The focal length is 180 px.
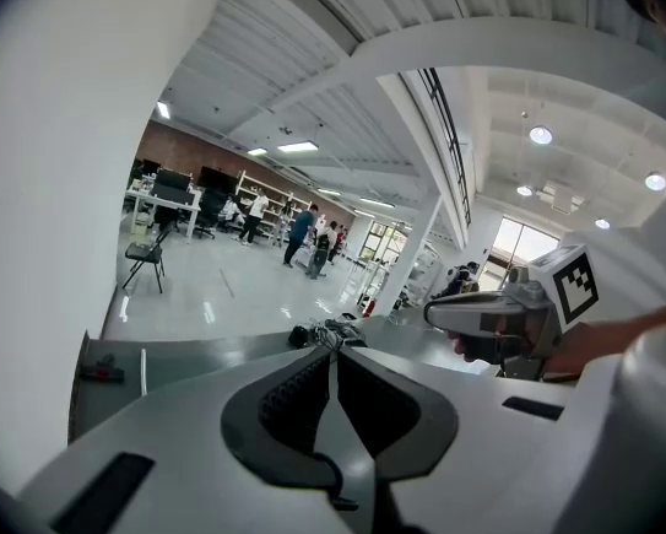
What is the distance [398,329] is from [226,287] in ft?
9.256

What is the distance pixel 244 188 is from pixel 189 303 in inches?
181.99

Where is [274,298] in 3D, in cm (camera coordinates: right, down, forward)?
(-96.4, 52.9, 295.9)

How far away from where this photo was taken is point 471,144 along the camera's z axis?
3.882m

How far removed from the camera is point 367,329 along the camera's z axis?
2534mm

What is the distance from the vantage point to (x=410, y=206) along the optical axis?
4677mm

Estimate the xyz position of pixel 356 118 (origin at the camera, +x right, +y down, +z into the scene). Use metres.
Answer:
(0.324, -2.075, 2.139)

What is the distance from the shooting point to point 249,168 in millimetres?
5190

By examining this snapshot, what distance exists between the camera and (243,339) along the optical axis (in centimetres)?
141.9

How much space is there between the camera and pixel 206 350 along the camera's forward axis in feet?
3.720

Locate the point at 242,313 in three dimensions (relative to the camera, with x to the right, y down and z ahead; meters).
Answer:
(-1.163, 0.608, 2.228)

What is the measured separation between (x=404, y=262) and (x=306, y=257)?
3390mm

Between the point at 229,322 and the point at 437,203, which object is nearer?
the point at 229,322

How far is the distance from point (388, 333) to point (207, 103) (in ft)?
18.111

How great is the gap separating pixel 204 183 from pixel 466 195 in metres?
8.072

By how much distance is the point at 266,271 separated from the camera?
12.811 feet

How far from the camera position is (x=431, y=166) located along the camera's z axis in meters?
2.183

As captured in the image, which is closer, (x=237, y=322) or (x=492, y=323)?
(x=492, y=323)

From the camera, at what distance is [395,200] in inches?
192.15

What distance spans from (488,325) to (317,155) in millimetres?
4993

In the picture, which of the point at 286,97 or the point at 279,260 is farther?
the point at 279,260

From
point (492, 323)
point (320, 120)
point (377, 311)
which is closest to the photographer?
point (492, 323)

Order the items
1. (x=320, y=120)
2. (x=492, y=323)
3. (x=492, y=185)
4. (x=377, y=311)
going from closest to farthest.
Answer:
(x=492, y=323) < (x=320, y=120) < (x=377, y=311) < (x=492, y=185)
